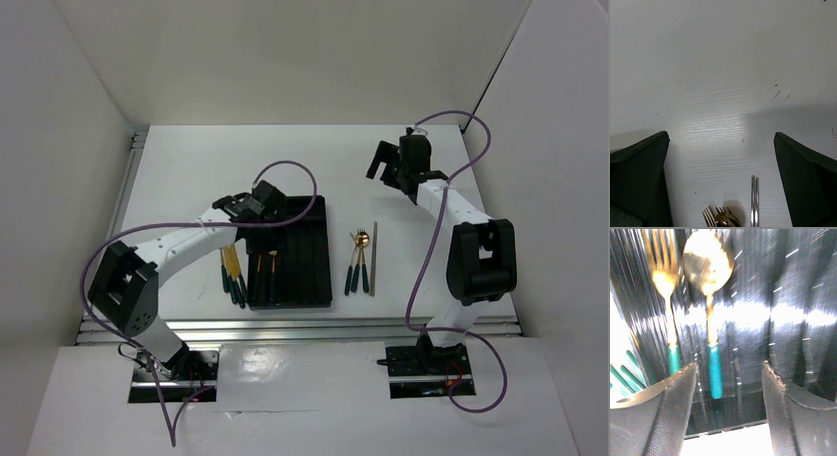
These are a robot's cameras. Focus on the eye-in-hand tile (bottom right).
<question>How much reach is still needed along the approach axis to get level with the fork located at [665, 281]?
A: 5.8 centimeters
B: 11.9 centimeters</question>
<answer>A</answer>
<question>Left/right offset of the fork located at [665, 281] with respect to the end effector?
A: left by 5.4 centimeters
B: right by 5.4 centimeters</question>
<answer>A</answer>
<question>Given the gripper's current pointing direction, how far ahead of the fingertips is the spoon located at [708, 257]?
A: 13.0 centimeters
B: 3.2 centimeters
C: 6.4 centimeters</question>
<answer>C</answer>
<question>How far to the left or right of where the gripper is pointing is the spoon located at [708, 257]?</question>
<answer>left by 1.6 centimeters</answer>
